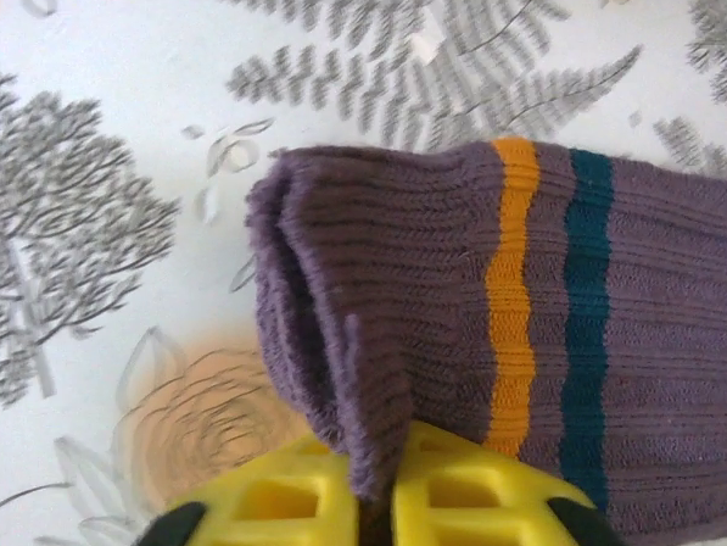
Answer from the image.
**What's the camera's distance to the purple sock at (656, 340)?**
10.6 centimetres

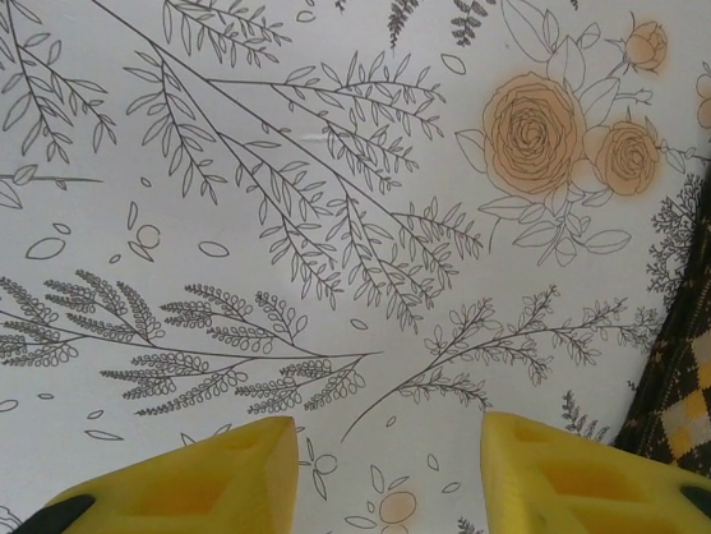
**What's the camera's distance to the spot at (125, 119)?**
12.6 centimetres

